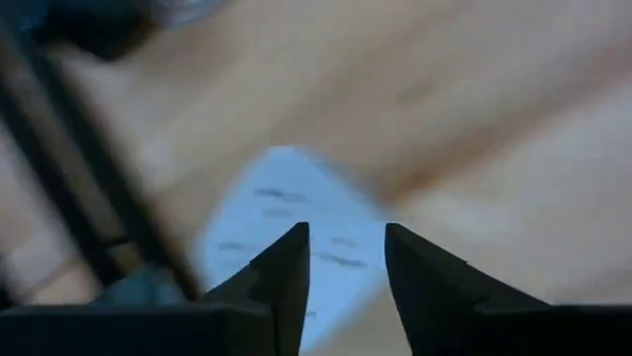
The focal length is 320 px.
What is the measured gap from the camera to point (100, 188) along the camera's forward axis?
250 millimetres

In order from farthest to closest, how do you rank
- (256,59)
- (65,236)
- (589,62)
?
(65,236) → (256,59) → (589,62)

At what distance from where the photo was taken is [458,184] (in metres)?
0.195

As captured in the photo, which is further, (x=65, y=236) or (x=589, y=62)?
(x=65, y=236)

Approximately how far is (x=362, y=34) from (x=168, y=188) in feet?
0.598

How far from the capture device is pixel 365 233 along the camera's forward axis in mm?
173

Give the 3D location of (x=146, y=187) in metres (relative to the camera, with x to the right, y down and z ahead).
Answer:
(-0.138, 0.005, 0.256)

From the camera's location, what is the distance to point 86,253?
25.9 centimetres

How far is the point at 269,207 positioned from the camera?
0.185 m

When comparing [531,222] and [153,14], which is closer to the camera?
[531,222]

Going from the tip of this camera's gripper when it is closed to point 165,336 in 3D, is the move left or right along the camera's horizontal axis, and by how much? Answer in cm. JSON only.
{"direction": "left", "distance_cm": 2.7}

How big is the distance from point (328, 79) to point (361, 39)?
0.031 m

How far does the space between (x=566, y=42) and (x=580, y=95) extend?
2.9 centimetres

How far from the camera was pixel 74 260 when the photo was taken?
28.5 cm

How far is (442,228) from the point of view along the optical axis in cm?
20.2

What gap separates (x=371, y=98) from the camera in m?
0.200

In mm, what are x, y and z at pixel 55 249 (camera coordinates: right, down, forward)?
(-241, 63, 290)

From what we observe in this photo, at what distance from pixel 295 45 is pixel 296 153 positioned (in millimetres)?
78

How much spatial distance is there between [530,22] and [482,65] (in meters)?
0.031

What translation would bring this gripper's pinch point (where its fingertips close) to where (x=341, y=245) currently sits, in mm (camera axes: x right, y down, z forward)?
(2, 17, 68)

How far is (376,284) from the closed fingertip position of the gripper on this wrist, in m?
0.079

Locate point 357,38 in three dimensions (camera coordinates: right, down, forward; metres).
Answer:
(0.024, -0.088, 0.196)

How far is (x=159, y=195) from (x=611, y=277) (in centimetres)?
30.7

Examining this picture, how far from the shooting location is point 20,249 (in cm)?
30.3

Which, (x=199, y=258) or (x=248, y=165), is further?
(x=248, y=165)

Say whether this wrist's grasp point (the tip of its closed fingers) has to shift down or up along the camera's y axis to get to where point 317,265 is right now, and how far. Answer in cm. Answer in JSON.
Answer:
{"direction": "down", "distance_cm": 2.9}

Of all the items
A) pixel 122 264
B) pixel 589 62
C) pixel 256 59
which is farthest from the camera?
pixel 122 264
